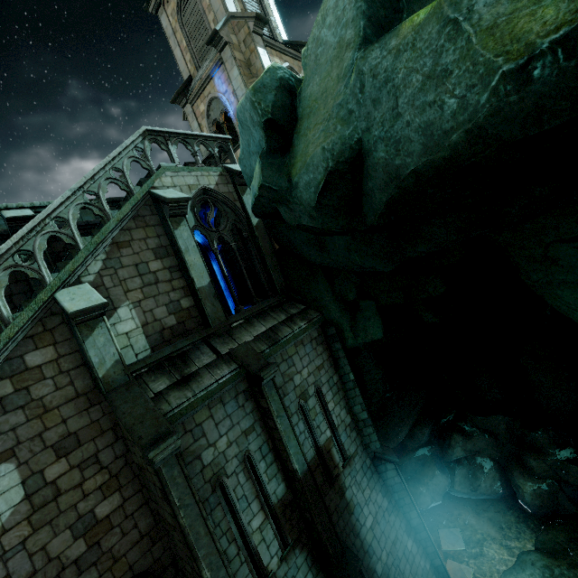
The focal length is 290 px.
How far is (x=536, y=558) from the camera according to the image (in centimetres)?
859

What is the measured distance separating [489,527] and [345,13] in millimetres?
21716

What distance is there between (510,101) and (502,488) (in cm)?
2076

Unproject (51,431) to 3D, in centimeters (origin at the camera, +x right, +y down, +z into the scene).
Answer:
(-502, 301, 612)

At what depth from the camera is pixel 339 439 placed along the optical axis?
10.7m

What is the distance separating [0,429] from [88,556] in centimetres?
323

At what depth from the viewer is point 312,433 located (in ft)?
32.6

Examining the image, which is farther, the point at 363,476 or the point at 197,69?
the point at 197,69

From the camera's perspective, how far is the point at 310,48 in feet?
18.0

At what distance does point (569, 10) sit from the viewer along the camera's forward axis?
2316 millimetres

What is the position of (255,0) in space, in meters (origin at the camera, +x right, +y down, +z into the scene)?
(-1.90, -16.16, 16.19)

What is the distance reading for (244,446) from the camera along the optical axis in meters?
7.98

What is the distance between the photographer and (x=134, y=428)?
20.1 ft

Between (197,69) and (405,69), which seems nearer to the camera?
(405,69)

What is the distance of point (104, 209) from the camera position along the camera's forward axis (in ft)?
25.4

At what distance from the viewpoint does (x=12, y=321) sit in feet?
19.8

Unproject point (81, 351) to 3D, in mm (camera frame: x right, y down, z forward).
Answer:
(-4805, 1455, 6699)

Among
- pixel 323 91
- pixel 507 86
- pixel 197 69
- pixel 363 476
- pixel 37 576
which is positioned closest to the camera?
pixel 507 86

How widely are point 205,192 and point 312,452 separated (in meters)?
9.63

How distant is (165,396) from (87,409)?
170 cm

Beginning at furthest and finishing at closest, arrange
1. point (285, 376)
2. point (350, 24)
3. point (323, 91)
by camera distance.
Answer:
point (285, 376), point (323, 91), point (350, 24)

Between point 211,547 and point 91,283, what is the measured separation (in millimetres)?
6709

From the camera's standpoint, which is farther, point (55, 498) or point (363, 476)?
point (363, 476)
